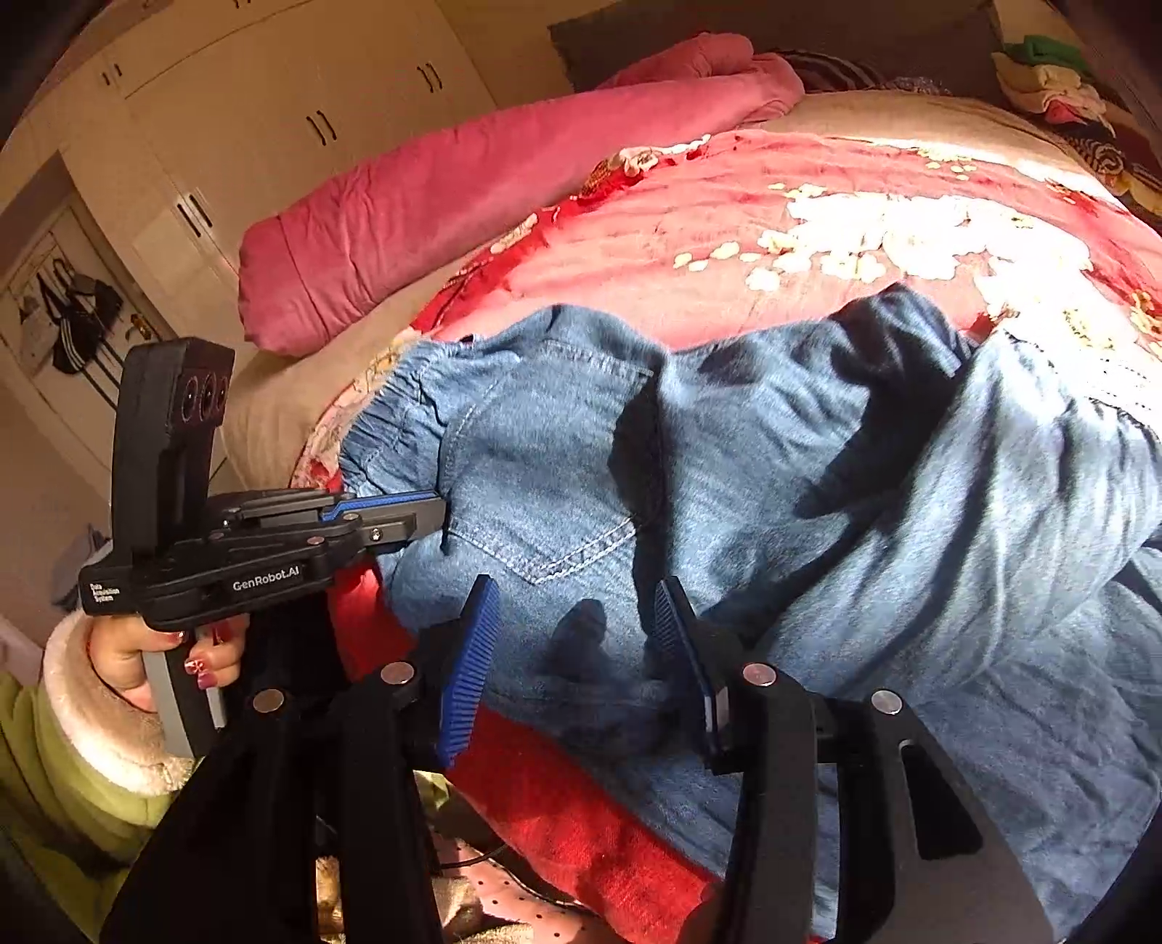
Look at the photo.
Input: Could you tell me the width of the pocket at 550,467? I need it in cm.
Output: 10.2
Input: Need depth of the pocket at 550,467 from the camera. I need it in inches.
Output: 7.4
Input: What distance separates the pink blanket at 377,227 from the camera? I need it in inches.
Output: 20.7
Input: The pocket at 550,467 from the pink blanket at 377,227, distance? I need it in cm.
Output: 56.7
